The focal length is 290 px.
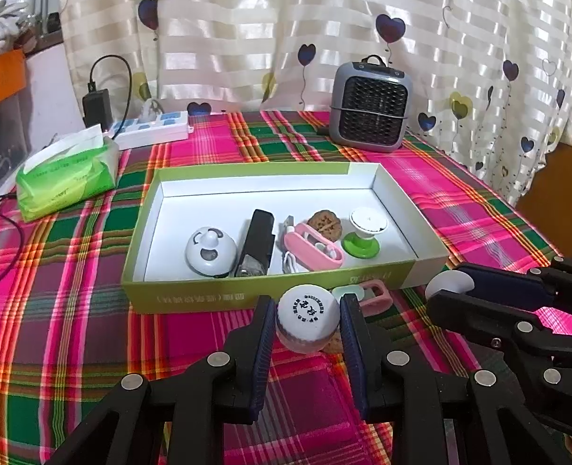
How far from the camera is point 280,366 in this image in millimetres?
167

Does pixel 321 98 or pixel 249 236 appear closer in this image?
pixel 249 236

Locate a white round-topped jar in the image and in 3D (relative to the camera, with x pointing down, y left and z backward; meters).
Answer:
(307, 317), at (0.035, -0.009, -0.115)

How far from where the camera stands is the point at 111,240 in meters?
0.24

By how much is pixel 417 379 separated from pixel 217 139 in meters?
0.42

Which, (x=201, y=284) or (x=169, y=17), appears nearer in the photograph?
(x=201, y=284)

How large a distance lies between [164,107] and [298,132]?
0.25m

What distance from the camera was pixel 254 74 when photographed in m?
0.47

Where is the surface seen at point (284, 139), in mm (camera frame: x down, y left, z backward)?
(-140, 3, -425)

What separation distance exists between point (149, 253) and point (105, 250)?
0.156 feet

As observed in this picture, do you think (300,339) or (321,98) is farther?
(321,98)

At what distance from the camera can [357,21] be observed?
1.450ft

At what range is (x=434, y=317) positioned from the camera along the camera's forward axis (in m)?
0.12

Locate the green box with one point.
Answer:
[259,292]

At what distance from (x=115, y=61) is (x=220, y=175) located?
337 mm

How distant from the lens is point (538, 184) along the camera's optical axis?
0.70 metres

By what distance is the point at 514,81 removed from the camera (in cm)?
56.7

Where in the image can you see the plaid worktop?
(47,333)

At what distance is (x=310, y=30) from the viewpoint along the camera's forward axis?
16.62 inches

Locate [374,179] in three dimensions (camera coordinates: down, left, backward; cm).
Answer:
(-6.0, -10.1, -31.9)
